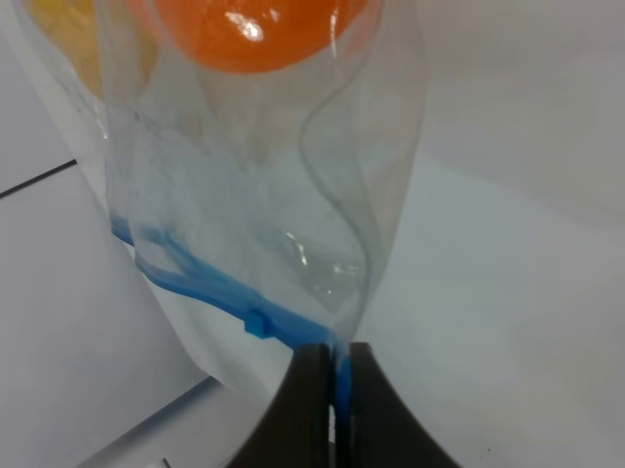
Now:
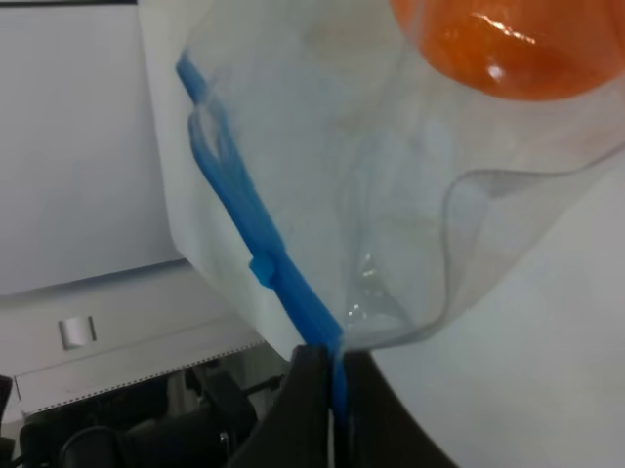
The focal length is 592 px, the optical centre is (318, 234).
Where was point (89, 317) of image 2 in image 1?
[163, 459]
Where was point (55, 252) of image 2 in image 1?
[89, 417]
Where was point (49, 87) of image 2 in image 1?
[25, 268]
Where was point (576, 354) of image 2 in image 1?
[490, 363]
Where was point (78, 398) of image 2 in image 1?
out of view
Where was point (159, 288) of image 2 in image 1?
[216, 405]
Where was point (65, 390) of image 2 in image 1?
out of view
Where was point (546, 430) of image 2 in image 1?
[513, 449]
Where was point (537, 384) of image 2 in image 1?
[481, 404]
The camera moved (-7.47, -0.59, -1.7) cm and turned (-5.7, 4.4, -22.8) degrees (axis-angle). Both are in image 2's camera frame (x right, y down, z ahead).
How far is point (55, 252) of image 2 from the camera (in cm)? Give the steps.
In image 1: (89, 417)
Lens distortion: small
Corrected for the turn = (89, 417) rotated by (5.7, -4.4, 22.8) degrees = (-3, 248)
Shift in x = -3 - 55 = -58 px
Pixels from centre = -3 - 318 = -321 px
Depth = (focal length * move right - pixels from centre * move ahead) / shift = (592 * (-7.47) - (-321) * (-1.7)) / (-58) = (-4422.24 - 545.7) / (-58) = -4967.94 / (-58) = 85.7 cm
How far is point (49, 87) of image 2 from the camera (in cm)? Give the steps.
In image 1: (25, 268)
Lens distortion: small
Corrected for the turn = (25, 268) rotated by (5.7, -4.4, 22.8) degrees = (-14, 79)
Shift in x = -14 - 49 = -63 px
Pixels from centre = -14 - 318 = -332 px
Depth = (focal length * move right - pixels from centre * move ahead) / shift = (592 * (-7.47) - (-332) * (-1.7)) / (-63) = (-4422.24 - 564.4) / (-63) = -4986.64 / (-63) = 79.2 cm
